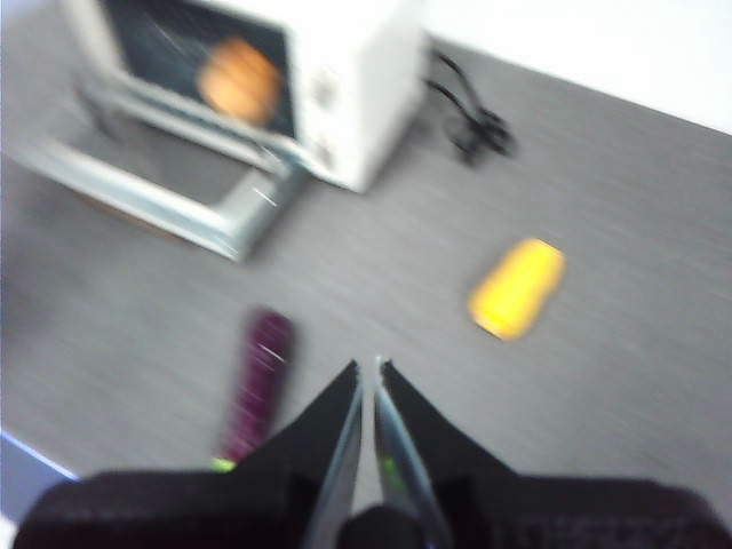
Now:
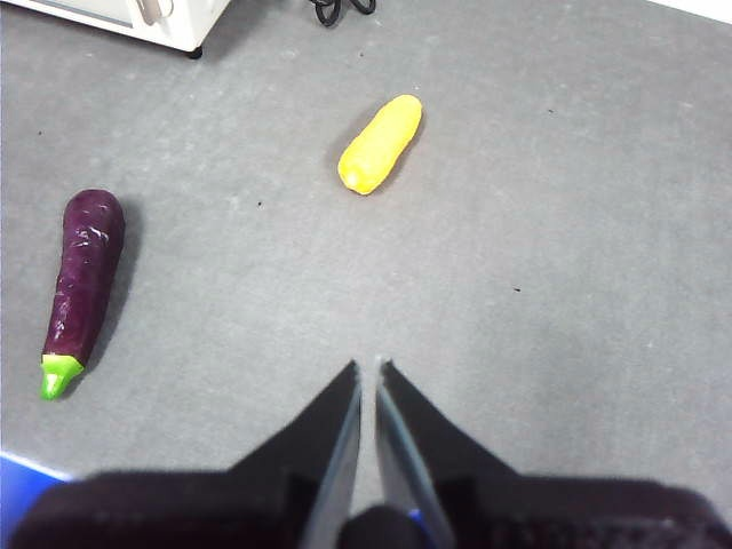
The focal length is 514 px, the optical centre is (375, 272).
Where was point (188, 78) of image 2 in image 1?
[349, 212]
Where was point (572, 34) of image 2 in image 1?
[708, 186]
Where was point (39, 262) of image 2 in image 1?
[220, 368]
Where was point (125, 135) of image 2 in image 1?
[295, 260]
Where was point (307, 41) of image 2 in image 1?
[451, 183]
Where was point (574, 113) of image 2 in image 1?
[709, 268]
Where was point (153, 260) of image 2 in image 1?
[310, 377]
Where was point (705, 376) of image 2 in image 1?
out of view
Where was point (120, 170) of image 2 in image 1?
[289, 292]
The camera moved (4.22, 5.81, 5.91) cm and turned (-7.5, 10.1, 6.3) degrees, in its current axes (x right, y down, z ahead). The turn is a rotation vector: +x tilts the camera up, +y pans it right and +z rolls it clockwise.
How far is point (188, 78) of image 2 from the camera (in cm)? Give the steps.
Match in image 1: (349, 212)
Lens distortion: small
With the camera's turn undone = (349, 212) rotated by (7.5, -10.1, -6.3) degrees = (244, 148)
Shift in y = 148 − 78 = 70 px
Pixels from centre = 148 − 272 = -124 px
Depth = (focal length × move down − pixels from centre × move ahead) ÷ shift = (514 × 5.81 − (-124) × 5.91) ÷ 70 = (2986.34 − (-732.84)) ÷ 70 = 3719.18 ÷ 70 = 53.1 cm
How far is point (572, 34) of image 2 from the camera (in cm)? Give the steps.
Match in image 1: (708, 186)
Lens distortion: small
With the camera's turn undone = (708, 186) rotated by (7.5, -10.1, -6.3) degrees = (586, 96)
Shift in y = 96 − 34 = 62 px
Pixels from centre = 96 − 272 = -176 px
Depth = (focal length × move down − pixels from centre × move ahead) ÷ shift = (514 × 5.81 − (-176) × 5.91) ÷ 62 = (2986.34 − (-1040.16)) ÷ 62 = 4026.5 ÷ 62 = 64.9 cm
